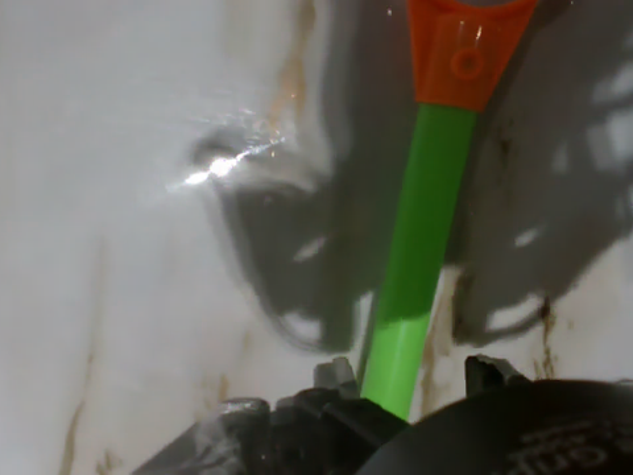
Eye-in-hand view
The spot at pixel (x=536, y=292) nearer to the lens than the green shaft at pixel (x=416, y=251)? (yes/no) no
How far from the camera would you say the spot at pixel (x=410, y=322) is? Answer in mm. 211 millimeters.
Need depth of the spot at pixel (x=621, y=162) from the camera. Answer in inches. I'd estimate 8.9 inches.
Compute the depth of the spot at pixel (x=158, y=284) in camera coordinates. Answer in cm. I'd estimate 22.8 centimeters.
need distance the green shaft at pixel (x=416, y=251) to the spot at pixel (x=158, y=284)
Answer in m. About 0.099 meters apart.
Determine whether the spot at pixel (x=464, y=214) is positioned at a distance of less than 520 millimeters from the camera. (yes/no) yes
